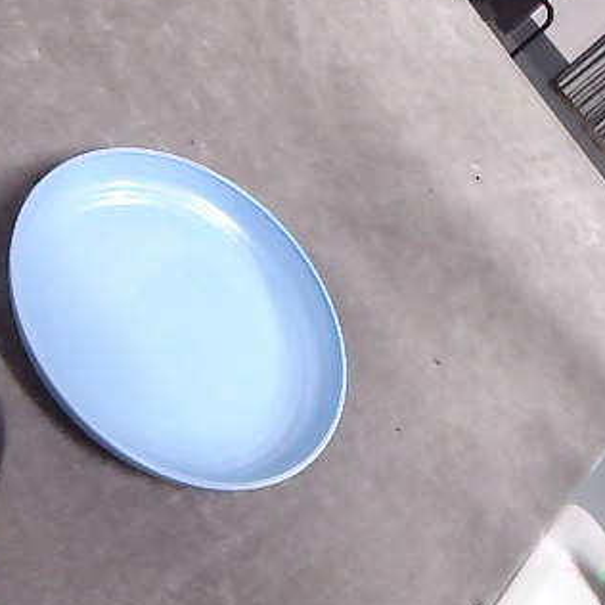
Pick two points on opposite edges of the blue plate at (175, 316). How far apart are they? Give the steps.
Actual size ≈ 19.5 cm
Edges: (39, 182), (312, 456)
Apparent size = √((312 − 39)² + (456 − 182)²) = 387 px
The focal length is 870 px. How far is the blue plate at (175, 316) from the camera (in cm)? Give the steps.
Depth = focal length × actual size ÷ apparent size = 870 × 19.5 ÷ 387 = 43.8 cm
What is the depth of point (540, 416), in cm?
64.3
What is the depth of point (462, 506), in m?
0.528
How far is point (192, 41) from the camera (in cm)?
63.2
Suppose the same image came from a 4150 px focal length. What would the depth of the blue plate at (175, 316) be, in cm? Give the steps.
Depth = focal length × actual size ÷ apparent size = 4150 × 19.5 ÷ 387 = 209.1 cm
